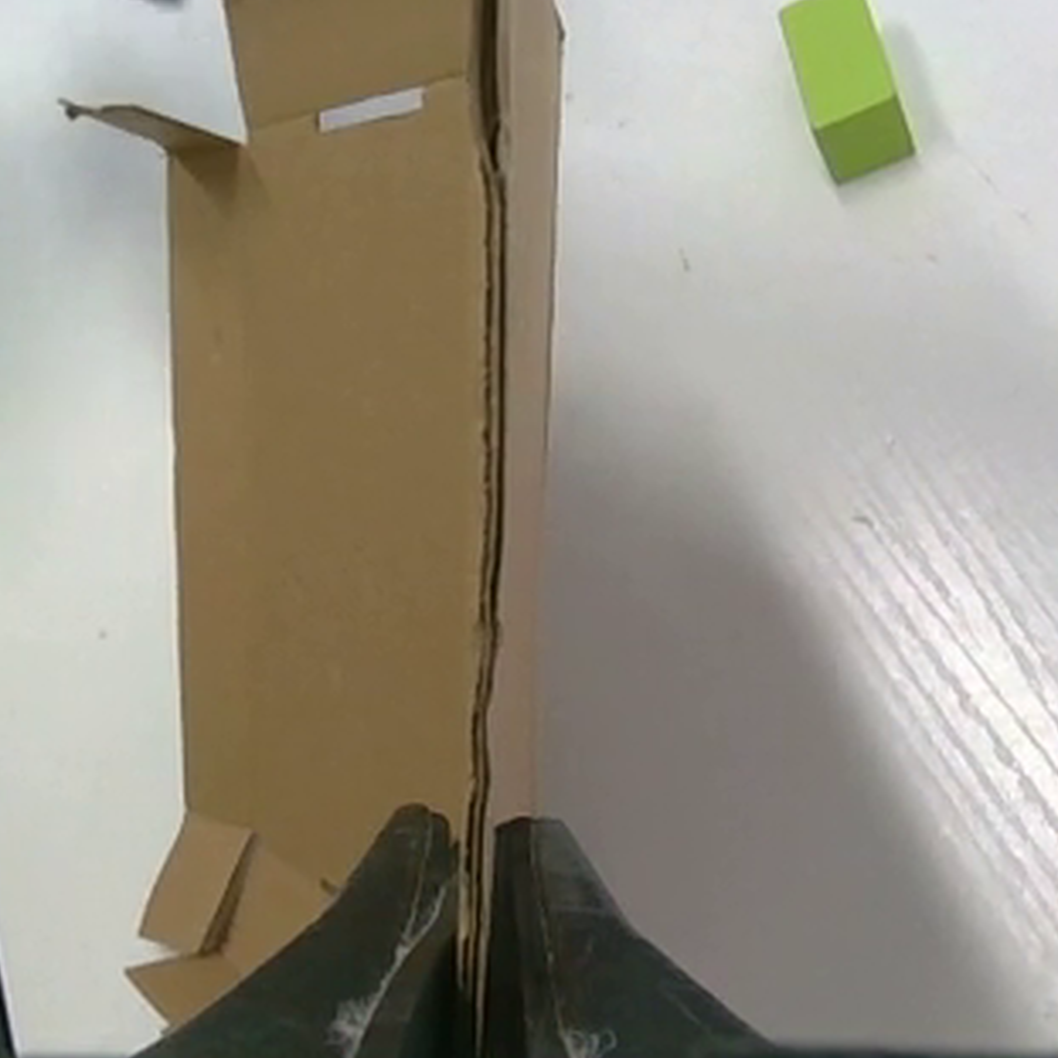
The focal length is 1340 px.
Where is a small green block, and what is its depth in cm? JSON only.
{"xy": [855, 107], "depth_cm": 36.9}
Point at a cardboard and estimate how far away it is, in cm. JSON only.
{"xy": [362, 253], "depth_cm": 28.6}
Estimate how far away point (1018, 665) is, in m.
0.322
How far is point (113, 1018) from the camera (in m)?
0.406
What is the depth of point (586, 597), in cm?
38.2
